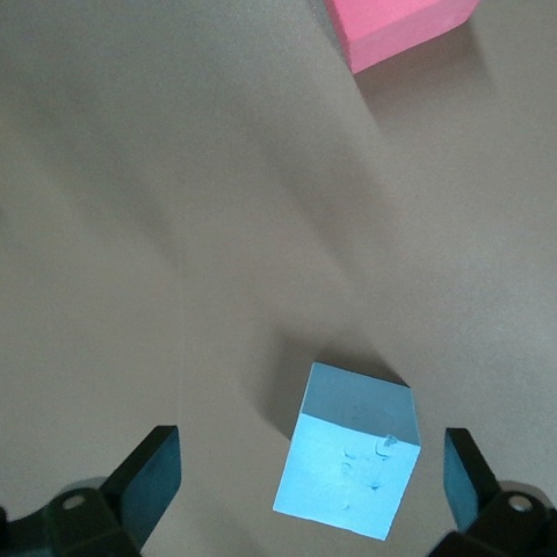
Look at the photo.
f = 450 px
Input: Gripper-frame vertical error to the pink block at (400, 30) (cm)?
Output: Nudge it 16.1cm up.
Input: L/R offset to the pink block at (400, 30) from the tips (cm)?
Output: It's 3.5cm right.
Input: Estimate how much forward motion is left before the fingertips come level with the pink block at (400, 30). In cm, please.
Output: Something like 2.8cm.
